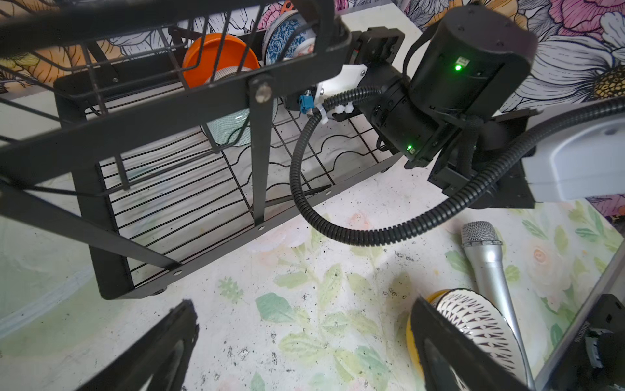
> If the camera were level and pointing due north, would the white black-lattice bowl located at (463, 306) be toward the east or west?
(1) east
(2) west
1
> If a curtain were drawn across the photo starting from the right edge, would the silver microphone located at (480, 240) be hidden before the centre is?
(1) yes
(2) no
1
